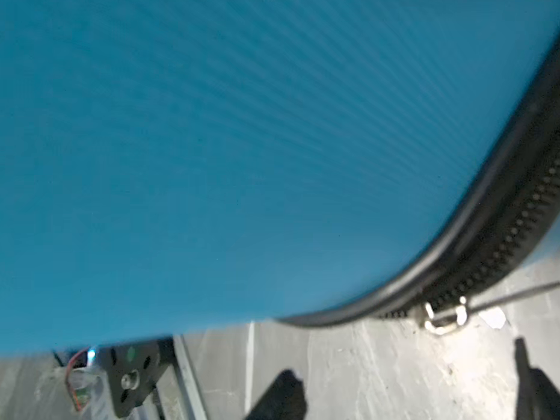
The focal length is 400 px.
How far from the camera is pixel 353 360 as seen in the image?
22.1cm

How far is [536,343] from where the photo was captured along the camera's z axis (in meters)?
0.15

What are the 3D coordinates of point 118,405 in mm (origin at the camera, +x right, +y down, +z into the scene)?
(-112, 136, 379)

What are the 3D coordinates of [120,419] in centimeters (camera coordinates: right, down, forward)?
(-11.1, 14.5, 37.8)

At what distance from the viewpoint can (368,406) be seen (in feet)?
0.69

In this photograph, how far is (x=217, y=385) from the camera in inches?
12.03

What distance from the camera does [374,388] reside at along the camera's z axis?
0.21 meters

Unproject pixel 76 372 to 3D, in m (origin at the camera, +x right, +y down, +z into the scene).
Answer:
(-0.156, 0.121, 0.417)

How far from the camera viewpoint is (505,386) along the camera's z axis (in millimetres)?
159

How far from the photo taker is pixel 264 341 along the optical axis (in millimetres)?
276

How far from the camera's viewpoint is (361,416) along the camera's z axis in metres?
0.21

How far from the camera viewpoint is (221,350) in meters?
0.31
